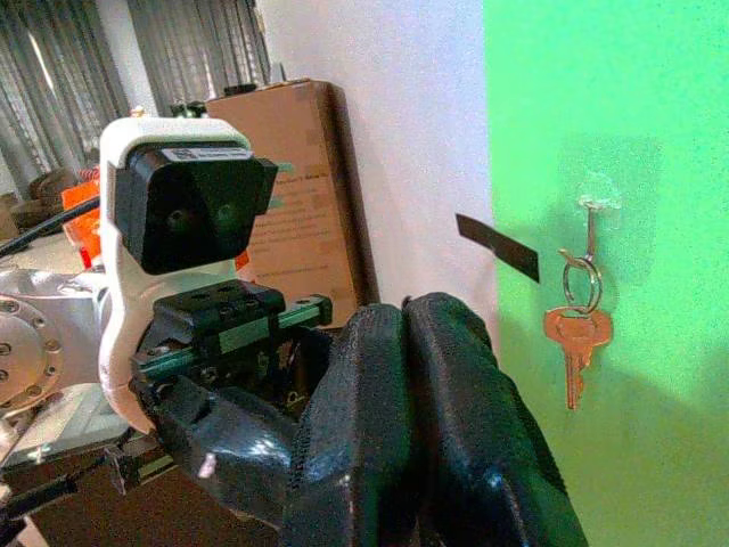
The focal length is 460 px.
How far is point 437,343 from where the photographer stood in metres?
0.07

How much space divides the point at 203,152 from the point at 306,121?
54.6cm

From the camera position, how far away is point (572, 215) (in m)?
0.20

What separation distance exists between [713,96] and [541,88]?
0.08 metres

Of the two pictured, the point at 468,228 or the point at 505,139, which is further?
the point at 468,228

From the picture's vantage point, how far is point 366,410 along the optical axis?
0.06 m

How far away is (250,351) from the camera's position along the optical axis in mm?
154

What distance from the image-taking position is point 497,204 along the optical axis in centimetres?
26.7

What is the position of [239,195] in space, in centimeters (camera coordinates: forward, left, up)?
(15.7, 4.3, 2.6)

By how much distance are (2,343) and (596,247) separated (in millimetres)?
254

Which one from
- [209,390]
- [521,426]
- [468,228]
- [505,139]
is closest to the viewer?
[521,426]

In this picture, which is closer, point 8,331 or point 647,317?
point 647,317

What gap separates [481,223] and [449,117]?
0.250 feet

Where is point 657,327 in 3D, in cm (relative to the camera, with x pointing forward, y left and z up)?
(16.1, -10.4, -2.0)

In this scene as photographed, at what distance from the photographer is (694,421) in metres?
0.15

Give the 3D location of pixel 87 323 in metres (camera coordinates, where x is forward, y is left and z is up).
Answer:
(0.205, 0.124, -0.024)

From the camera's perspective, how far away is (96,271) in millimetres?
209

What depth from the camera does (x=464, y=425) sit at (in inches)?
2.37

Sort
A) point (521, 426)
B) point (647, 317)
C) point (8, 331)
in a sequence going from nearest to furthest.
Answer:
point (521, 426), point (647, 317), point (8, 331)

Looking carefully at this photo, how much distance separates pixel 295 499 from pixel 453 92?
0.28 meters

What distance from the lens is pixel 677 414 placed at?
161 mm

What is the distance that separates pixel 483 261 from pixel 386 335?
0.24 m
